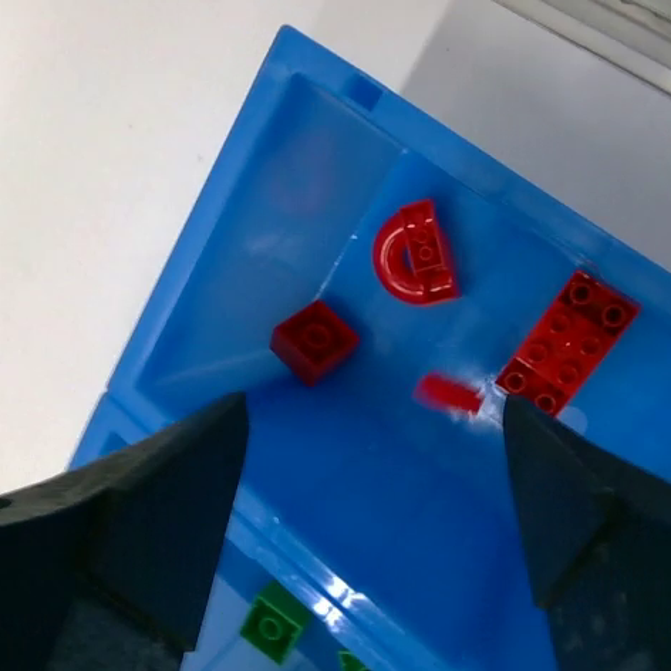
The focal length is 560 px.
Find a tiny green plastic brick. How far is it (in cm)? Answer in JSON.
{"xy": [273, 626], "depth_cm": 31.5}
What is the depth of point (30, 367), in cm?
38.8
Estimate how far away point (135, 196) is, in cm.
34.0
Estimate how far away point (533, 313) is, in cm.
26.6
